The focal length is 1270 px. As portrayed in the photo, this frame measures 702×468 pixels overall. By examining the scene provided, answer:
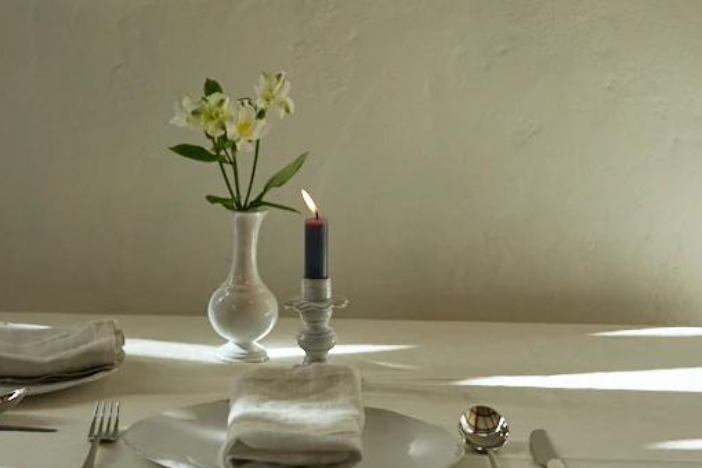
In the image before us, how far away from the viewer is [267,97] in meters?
1.59

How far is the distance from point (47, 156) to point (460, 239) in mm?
660

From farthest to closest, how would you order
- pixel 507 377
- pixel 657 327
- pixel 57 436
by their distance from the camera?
pixel 657 327 → pixel 507 377 → pixel 57 436

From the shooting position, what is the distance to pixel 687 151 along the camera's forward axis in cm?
197

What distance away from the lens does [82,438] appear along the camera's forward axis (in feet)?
4.29

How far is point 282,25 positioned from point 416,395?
0.71m

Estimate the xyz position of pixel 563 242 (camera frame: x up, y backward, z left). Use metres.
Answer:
(-0.01, -1.99, -0.33)

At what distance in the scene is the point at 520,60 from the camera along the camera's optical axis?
1.95 m

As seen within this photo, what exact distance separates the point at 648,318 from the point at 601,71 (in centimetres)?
40

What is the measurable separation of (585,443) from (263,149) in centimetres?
84

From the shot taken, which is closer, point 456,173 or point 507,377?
point 507,377

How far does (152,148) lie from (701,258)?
2.89 feet

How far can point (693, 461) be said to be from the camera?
4.13 ft

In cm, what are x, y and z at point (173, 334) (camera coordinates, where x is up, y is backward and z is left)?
(-14, -175, 24)

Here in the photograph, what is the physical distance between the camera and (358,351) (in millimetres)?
1672

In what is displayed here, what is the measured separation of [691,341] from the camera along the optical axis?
5.75ft

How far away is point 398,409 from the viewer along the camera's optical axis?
1440mm

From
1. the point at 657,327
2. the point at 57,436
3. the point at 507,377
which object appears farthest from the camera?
the point at 657,327

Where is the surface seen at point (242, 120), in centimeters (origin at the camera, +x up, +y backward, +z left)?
(14, -157, 13)

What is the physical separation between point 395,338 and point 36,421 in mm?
561

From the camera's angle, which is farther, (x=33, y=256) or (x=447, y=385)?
(x=33, y=256)

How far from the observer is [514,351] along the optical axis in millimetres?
1699

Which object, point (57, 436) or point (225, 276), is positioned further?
point (225, 276)
